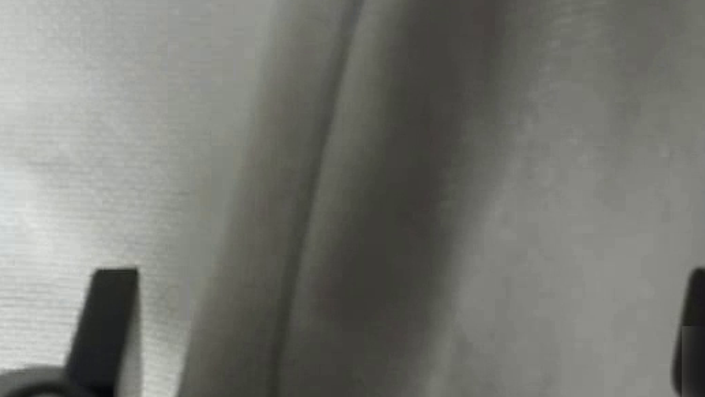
<question>closer to camera: pixel column 128, row 386 or pixel column 105, row 138?</question>
<answer>pixel column 128, row 386</answer>
<question>How far from the camera would you say pixel column 70, row 280 is?</question>
<answer>6.5 in</answer>
<question>Measure how far pixel column 128, row 386 and pixel column 70, row 280 are from each other.</question>
<answer>1.4 in</answer>
<question>Compute the depth of pixel column 158, row 81 in camera coordinates.</question>
<answer>6.5 in</answer>
<question>If you stretched a string from pixel column 158, row 81 straight to pixel column 105, row 138, how long would it be?</question>
<answer>0.5 in</answer>
